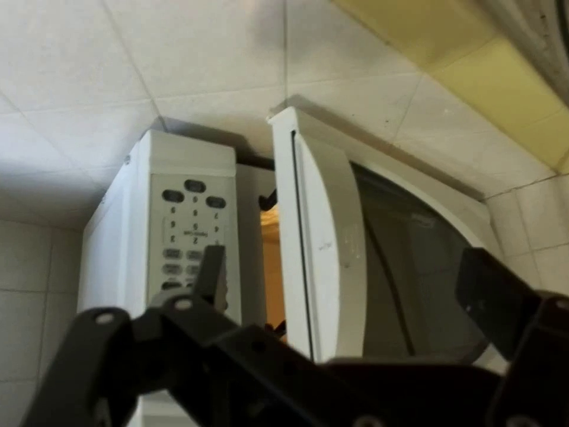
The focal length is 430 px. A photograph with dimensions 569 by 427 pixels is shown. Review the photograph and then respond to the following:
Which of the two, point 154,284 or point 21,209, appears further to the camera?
point 21,209

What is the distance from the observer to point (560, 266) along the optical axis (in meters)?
0.548

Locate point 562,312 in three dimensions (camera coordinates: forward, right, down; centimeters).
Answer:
(11.7, 7.1, 2.6)

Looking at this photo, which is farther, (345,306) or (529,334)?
(345,306)

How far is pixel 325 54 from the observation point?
0.312m

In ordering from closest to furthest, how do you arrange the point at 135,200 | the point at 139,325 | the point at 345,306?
the point at 139,325
the point at 345,306
the point at 135,200

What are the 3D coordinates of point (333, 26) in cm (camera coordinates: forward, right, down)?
(28.7, 3.2, -12.2)

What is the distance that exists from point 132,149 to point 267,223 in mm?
143

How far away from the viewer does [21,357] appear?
52.7 centimetres

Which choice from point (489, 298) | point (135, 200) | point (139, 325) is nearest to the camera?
point (139, 325)

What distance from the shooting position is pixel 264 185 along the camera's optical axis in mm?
416

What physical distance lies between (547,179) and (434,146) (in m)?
0.211

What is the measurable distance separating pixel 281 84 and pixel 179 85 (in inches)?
3.11

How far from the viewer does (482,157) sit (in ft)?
1.637

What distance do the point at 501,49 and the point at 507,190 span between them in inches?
12.88

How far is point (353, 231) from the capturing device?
309 mm

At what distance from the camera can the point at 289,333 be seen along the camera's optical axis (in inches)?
12.27

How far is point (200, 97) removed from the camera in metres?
0.345

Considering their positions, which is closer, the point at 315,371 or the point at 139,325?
the point at 315,371

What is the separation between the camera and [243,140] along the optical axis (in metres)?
0.415

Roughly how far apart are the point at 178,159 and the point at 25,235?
0.342 metres

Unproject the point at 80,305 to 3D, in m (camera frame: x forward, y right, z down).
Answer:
(0.545, -0.262, 0.119)

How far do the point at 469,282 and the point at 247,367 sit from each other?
10.2 cm
